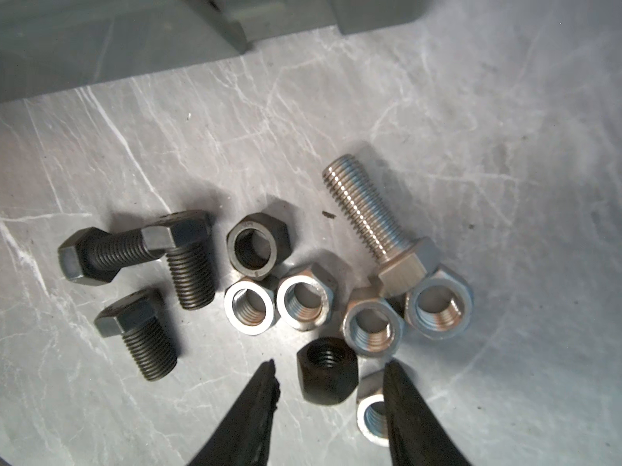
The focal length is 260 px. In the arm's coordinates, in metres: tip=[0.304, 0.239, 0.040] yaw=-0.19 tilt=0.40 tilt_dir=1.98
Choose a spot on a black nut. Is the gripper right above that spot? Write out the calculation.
Black nut: pixel (326, 360)
Where the gripper would land: (329, 364)
Error right in the image ≈ -0.004 m
Error up in the image ≈ -0.006 m
Image right, in the arm's axes = (cos(yaw), sin(yaw)) = (cos(-0.19), sin(-0.19)) = (0.982, -0.189)
Image up, in the arm's axes = (-sin(yaw), cos(yaw)) = (0.189, 0.982)
Move = error right * image right + error up * image up = -0.004 * (0.982, -0.189) + (-0.006) * (0.189, 0.982) = (-0.005, -0.005) m
Goal = tip + move = (0.304, 0.239) + (-0.005, -0.005) = (0.299, 0.234) m
Length of the move = sqrt((-0.005)^2 + (-0.005)^2) = 0.007 m
Lined up (within 0.02 m)? 0.007 < 0.02, so yes
